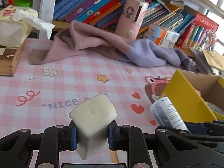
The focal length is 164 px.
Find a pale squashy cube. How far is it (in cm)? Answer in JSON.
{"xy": [93, 121], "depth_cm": 12.0}
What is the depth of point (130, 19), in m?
0.546
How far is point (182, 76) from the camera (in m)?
0.326
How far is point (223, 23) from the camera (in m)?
0.745
